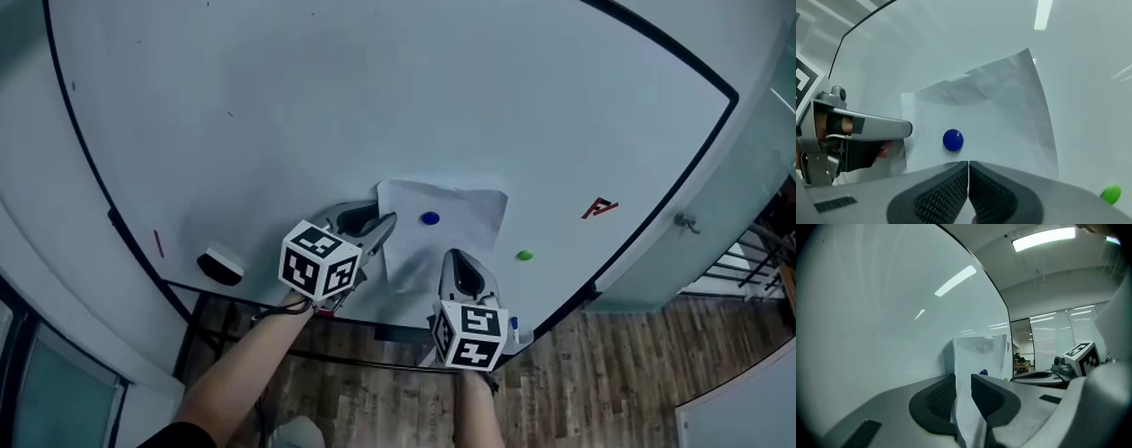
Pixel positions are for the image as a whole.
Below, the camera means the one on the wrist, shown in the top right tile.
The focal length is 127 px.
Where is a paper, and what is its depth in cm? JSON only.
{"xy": [992, 106], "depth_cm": 16.2}
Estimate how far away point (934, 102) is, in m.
0.192
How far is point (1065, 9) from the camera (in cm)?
15.6
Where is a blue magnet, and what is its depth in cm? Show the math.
Pixel: (954, 140)
Edge pixels: (953, 129), (953, 152)
Apparent size = 152 - 129 = 23 px
Real size ≈ 3.0 cm
Distance from the camera = focal length * real size / apparent size = 127 * 3.0 / 23 = 16.6 cm
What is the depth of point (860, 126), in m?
0.116
